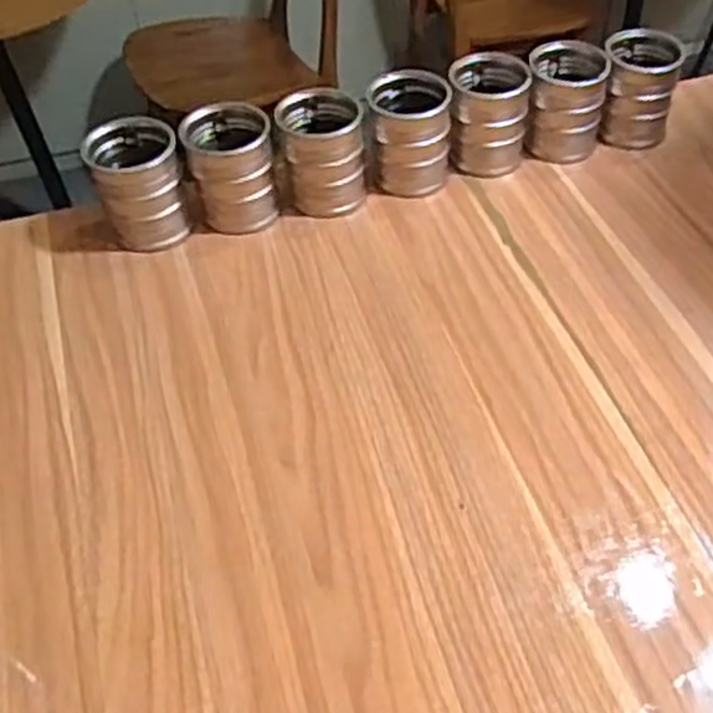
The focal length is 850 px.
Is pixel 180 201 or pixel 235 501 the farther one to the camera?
pixel 180 201

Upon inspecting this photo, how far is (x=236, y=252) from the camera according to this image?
779 millimetres

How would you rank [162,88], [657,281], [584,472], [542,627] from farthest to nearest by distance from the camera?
1. [162,88]
2. [657,281]
3. [584,472]
4. [542,627]

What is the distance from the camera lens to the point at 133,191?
2.453 ft

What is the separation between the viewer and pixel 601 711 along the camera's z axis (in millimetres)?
473

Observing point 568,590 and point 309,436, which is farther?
point 309,436

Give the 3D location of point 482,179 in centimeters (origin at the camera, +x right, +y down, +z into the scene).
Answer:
(12.3, -17.1, 82.4)

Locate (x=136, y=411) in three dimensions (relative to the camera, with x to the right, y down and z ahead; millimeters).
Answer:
(-163, 42, 658)

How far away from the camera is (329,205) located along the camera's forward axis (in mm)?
801

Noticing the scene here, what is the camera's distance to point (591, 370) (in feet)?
2.141

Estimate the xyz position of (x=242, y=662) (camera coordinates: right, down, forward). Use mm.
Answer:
(-68, 186, 517)

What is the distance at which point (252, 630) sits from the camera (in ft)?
1.740

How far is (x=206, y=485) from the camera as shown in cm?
60.8

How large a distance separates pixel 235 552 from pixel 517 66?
50.6cm

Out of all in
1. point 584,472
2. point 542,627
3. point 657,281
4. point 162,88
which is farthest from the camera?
point 162,88

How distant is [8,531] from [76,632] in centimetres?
9.8

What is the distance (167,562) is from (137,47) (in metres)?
1.933

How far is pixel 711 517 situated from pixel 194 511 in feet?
1.163

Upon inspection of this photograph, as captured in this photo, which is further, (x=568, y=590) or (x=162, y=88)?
(x=162, y=88)

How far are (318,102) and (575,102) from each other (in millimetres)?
241

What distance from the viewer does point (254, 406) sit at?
65.4cm

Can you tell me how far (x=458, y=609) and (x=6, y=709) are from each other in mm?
272

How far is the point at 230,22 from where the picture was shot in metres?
2.223
